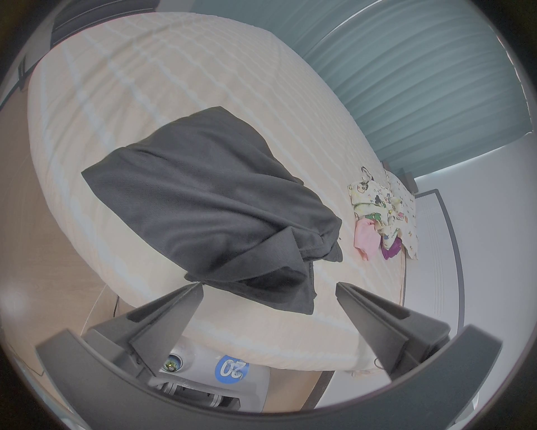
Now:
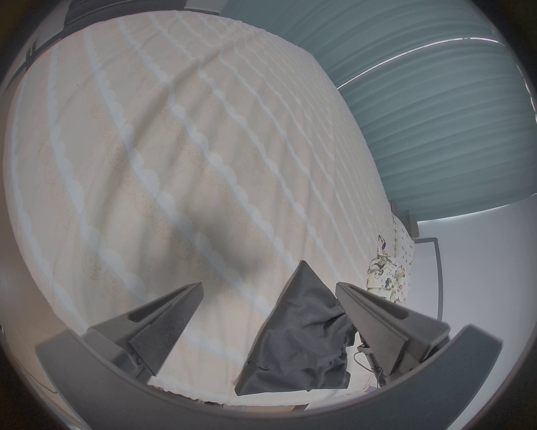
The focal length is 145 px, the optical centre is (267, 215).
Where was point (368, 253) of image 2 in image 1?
[344, 169]
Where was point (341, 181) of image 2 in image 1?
[286, 91]
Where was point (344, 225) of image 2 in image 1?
[290, 117]
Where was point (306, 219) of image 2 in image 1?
[227, 90]
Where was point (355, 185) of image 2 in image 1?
[311, 105]
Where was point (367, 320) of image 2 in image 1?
on the gripper
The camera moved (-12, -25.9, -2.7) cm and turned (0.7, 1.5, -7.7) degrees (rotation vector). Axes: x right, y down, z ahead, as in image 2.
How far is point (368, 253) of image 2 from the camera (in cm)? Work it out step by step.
In image 1: (344, 169)
Lens distortion: too large to triangulate
Estimated depth ≈ 47.2 cm
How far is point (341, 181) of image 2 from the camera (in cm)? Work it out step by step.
In image 1: (286, 91)
Lens distortion: too large to triangulate
Estimated depth ≈ 38.9 cm
